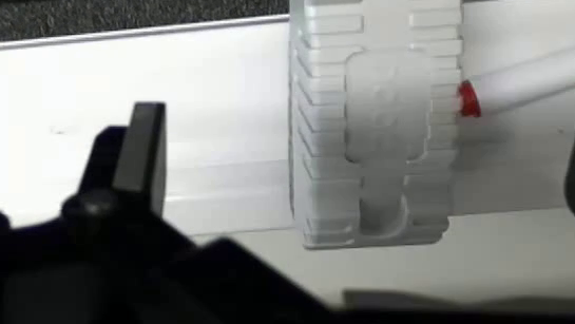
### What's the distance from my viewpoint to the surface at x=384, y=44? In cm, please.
25.0

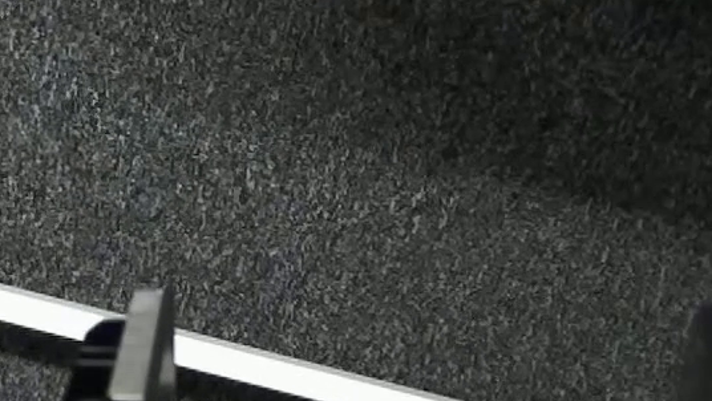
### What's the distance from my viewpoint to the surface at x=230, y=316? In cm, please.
96.1

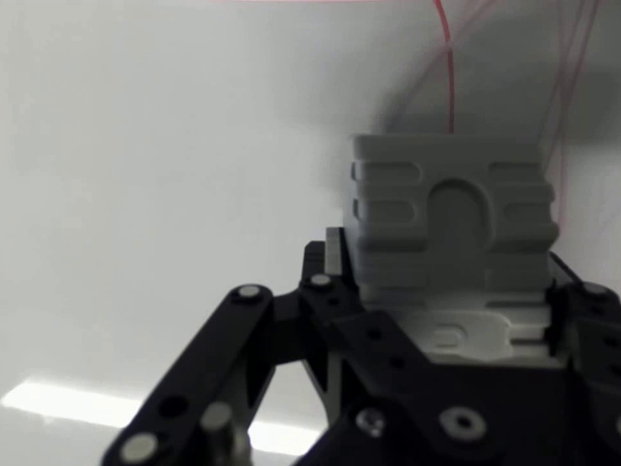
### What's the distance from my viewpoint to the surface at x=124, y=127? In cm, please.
20.8

